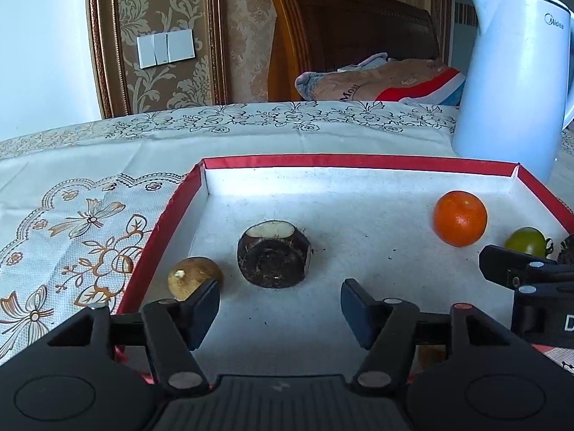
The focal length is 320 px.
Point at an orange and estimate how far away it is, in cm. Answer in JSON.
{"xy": [459, 215], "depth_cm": 20.2}
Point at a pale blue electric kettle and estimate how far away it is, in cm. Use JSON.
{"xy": [519, 103], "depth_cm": 27.2}
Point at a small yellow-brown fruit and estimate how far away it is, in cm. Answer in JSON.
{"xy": [184, 278], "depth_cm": 16.7}
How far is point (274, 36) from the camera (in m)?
1.047
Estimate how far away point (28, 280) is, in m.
0.188
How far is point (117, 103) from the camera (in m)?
0.733
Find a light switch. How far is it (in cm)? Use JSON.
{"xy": [179, 41], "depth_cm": 79.5}
